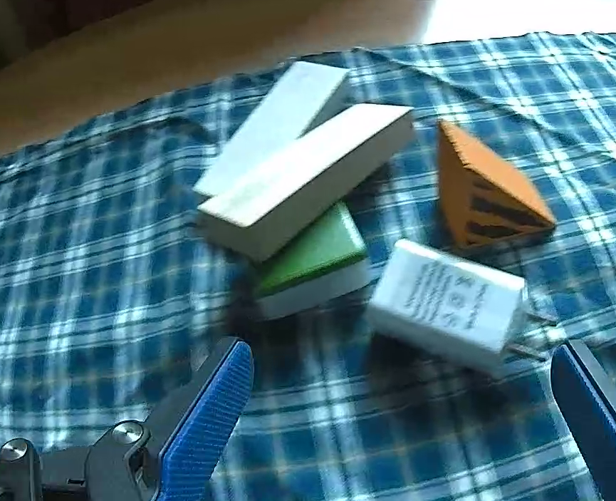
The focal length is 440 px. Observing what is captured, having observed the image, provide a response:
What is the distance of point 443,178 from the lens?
151 millimetres

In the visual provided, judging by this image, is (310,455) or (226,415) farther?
(310,455)

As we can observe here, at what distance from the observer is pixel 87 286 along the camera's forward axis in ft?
0.582

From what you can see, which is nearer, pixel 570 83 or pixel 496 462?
pixel 496 462

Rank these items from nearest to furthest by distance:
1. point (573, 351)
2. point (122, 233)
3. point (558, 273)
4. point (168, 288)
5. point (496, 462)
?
point (573, 351), point (496, 462), point (558, 273), point (168, 288), point (122, 233)

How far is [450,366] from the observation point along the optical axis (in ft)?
0.441

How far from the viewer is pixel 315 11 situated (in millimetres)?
266

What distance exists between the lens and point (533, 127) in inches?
7.10

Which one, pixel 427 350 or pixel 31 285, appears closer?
pixel 427 350

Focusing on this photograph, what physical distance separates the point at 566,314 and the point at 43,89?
0.365 meters

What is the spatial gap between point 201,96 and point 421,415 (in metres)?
0.190

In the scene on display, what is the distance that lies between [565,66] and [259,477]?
249 mm

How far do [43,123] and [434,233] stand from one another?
26.4cm

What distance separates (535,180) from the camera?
0.543ft

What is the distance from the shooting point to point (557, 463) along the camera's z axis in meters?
0.110

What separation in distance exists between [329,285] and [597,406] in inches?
3.60

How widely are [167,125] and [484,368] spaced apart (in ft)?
0.619

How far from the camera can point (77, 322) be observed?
0.168 meters

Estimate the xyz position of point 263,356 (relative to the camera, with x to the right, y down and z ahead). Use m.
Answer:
(-0.016, 0.036, 0.147)

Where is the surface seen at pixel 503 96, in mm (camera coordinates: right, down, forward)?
(96, -77, 194)

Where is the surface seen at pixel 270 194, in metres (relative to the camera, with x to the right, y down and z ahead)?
(-0.012, -0.017, 0.138)

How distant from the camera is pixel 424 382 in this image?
0.134 metres

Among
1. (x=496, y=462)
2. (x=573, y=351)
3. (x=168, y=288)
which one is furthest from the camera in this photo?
(x=168, y=288)
